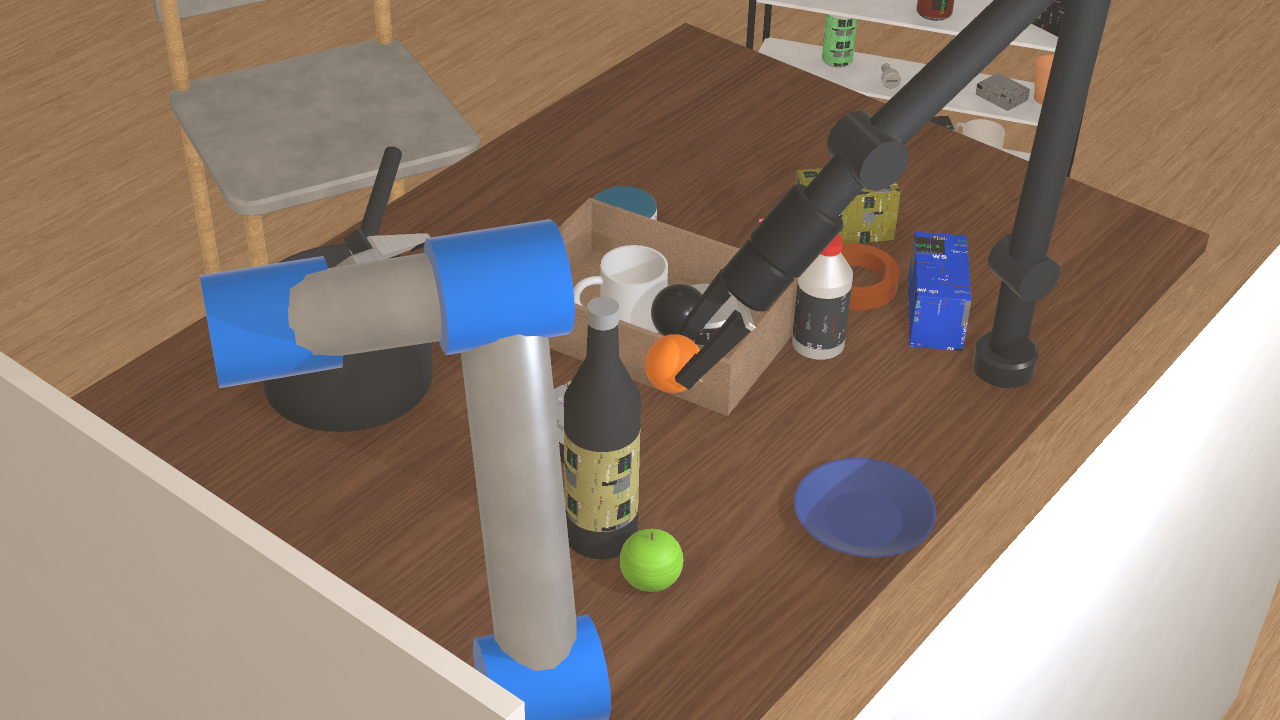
What's the range from the camera to the spot at pixel (567, 677), in m? Format: JSON Answer: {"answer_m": 1.52}
Give me the depth of the box at (939, 291). (in m) Format: JSON Answer: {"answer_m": 2.05}
Tell me whether the mug at (630, 282) is closer to the camera than the spot at pixel (688, 327). Format: JSON Answer: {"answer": false}
What depth does the camera see the spot at pixel (590, 612) at, in m? Format: JSON Answer: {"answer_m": 1.76}
Tell me the distance between the spot at pixel (590, 612) and the spot at pixel (191, 342). (in m) Format: JSON Answer: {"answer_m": 0.63}
Report the depth value at the bottle at (823, 304). (in m) Format: JSON Answer: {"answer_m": 2.02}
Compare the depth of the spot at pixel (498, 652) and the ball at (673, 307); which is closer to the camera? Format: JSON Answer: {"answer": "spot at pixel (498, 652)"}
